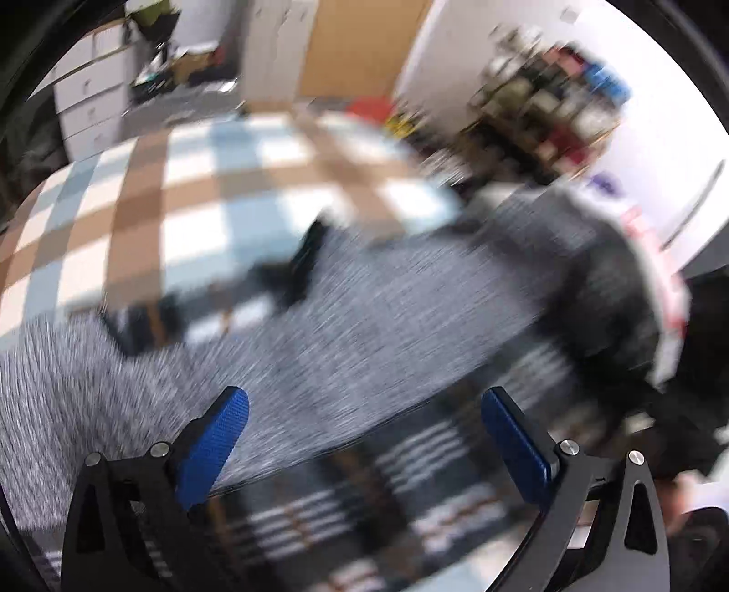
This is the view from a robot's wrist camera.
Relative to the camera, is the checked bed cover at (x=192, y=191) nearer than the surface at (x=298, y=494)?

no

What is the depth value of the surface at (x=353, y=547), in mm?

135 mm

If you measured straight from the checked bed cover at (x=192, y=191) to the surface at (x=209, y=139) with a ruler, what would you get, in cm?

13.8 cm

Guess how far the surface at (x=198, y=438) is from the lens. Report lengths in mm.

69 mm

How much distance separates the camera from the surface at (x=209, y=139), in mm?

310 mm

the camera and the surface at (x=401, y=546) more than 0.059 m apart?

yes

